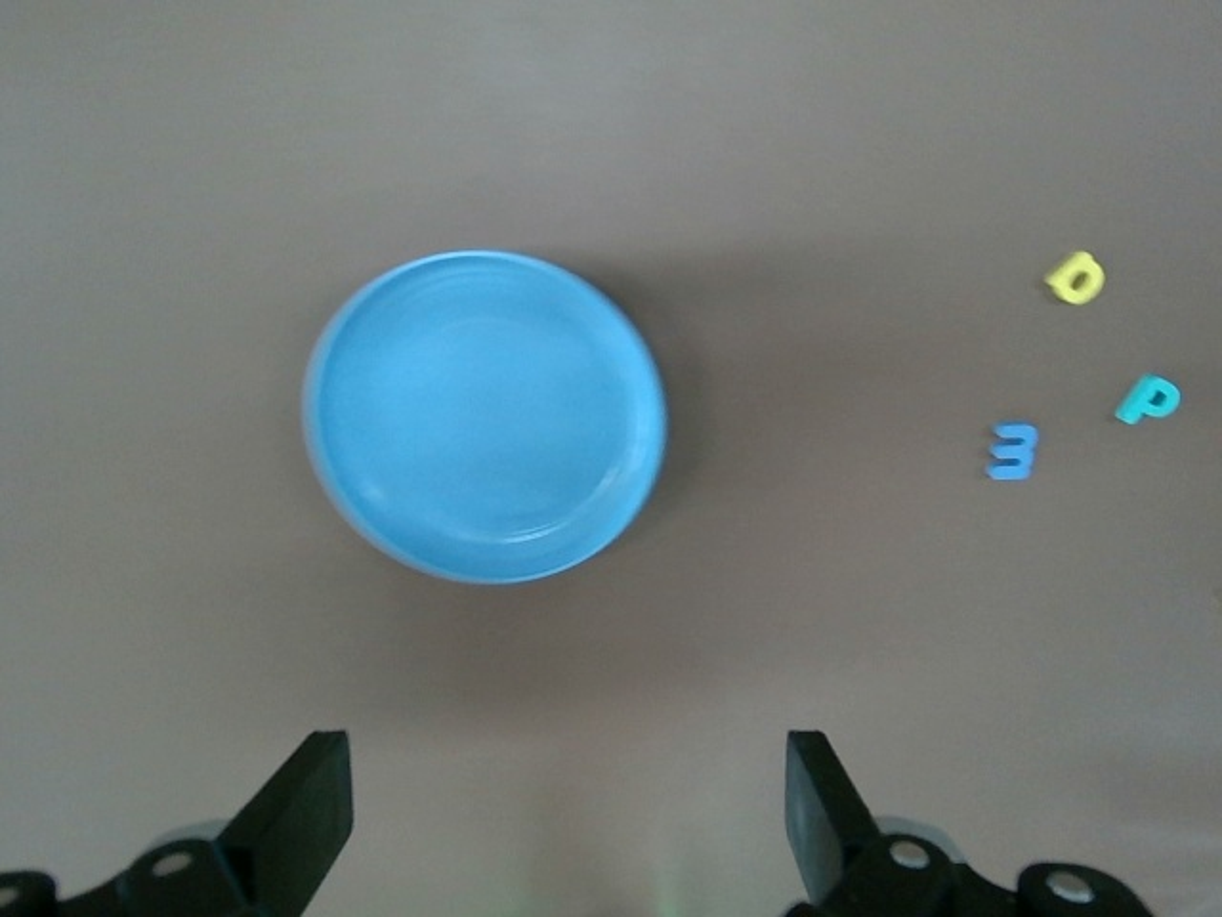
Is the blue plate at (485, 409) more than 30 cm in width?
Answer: No
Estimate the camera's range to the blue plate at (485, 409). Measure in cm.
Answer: 42.9 cm
